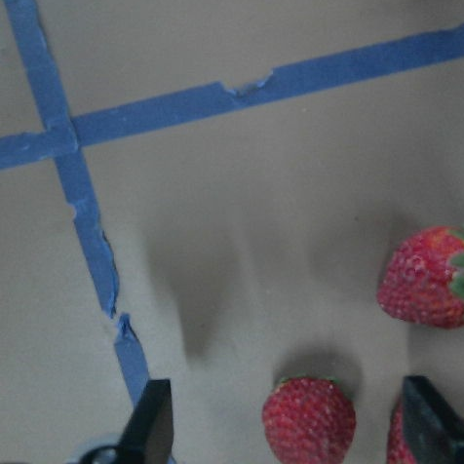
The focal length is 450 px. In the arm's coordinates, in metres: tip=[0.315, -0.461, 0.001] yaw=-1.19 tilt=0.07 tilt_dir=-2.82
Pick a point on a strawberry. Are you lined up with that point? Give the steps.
Strawberry: at (309, 415)
Where the gripper would land: (285, 394)
Gap right in the picture ≈ 0.007 m
Gap up in the picture ≈ 0.003 m
Picture right, in the arm's axes = (cos(yaw), sin(yaw)) = (cos(-1.19), sin(-1.19)) = (0.372, -0.928)
Picture up, in the arm's axes = (-sin(yaw), cos(yaw)) = (0.928, 0.372)
Move = gap right × picture right + gap up × picture up = 0.007 × (0.372, -0.928) + 0.003 × (0.928, 0.372) = (0.005, -0.005) m
Goal = tip + move = (0.315, -0.461) + (0.005, -0.005) = (0.320, -0.466) m
Length of the move = √(0.005² + (-0.005)²) = 0.007 m
Lined up (within 0.02 m)? 0.007 < 0.02, so yes
